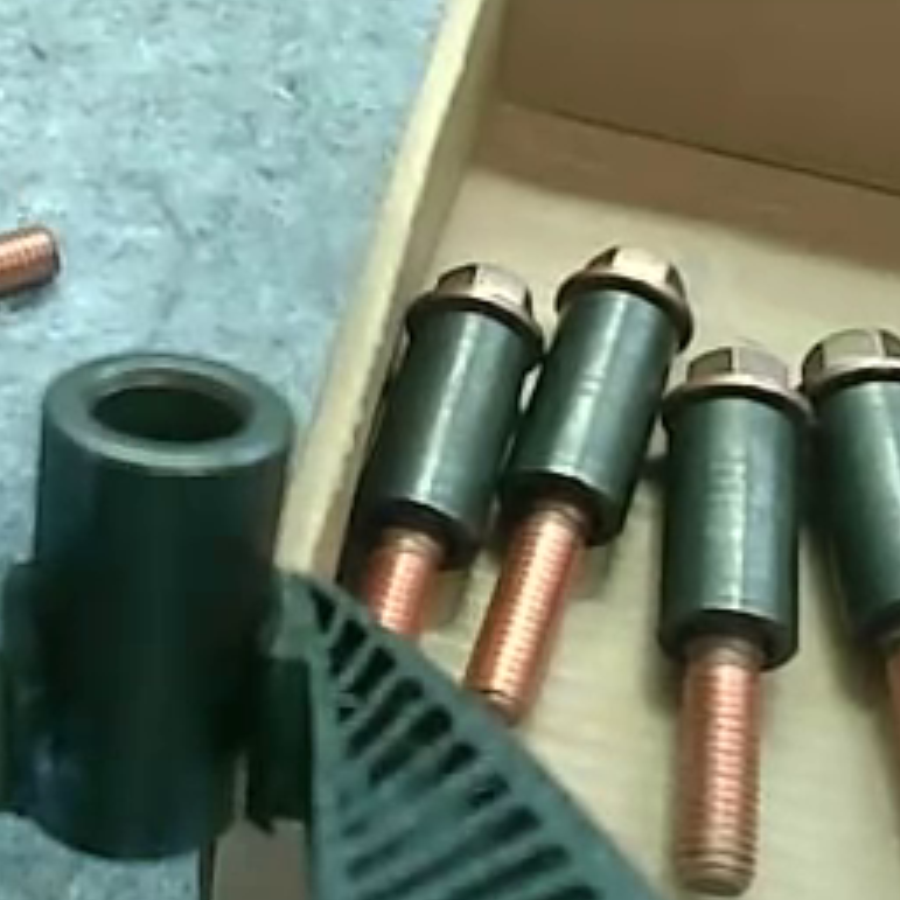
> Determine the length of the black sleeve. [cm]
4.0 cm
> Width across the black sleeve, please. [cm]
1.8 cm
